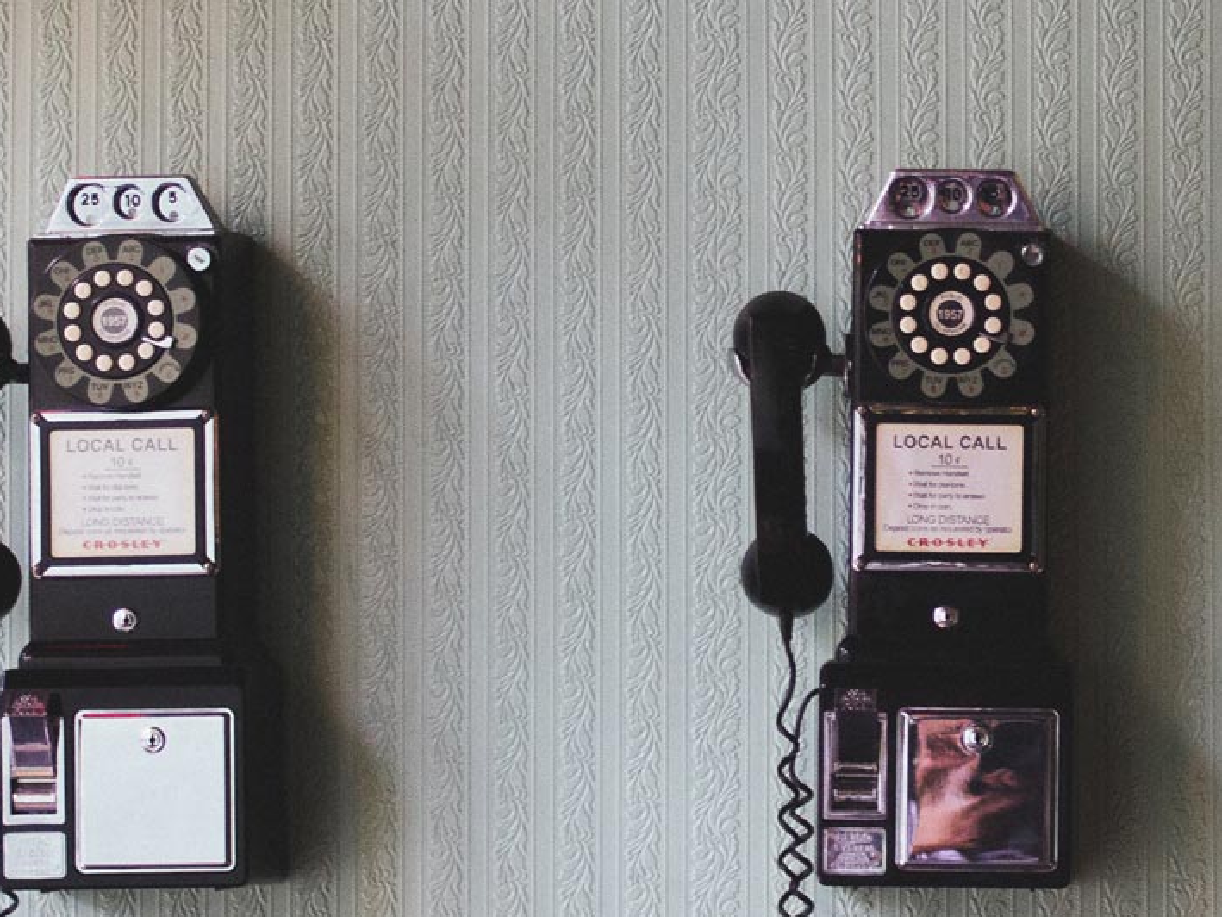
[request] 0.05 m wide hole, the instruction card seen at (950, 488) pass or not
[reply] no
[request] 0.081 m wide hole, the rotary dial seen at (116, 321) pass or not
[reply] no
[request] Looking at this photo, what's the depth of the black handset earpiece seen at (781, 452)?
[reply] ~1.53 m
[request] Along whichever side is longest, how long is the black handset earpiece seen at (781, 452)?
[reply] ~0.21 m
